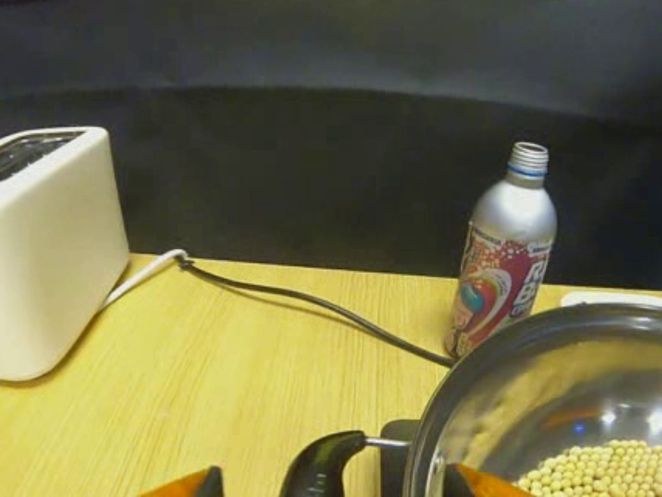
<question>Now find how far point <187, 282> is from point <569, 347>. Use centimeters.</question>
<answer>34.0</answer>
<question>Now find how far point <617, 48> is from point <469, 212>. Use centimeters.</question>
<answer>29.7</answer>
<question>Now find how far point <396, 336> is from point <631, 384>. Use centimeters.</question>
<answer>19.0</answer>
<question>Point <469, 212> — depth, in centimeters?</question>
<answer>56.9</answer>
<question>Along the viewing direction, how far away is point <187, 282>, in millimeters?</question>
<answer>445</answer>
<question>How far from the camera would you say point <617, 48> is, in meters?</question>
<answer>0.464</answer>
